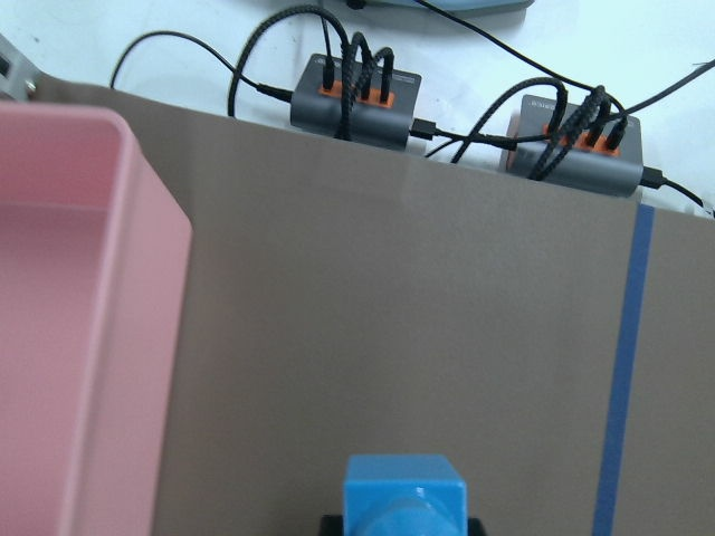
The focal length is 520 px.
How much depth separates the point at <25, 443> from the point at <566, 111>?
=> around 11.8cm
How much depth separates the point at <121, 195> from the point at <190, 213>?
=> around 10.5cm
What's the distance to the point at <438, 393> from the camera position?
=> around 27.8cm
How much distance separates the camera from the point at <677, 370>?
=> around 28.0cm
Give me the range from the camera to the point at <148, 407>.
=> around 24.6cm
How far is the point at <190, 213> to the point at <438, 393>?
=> around 17.4cm
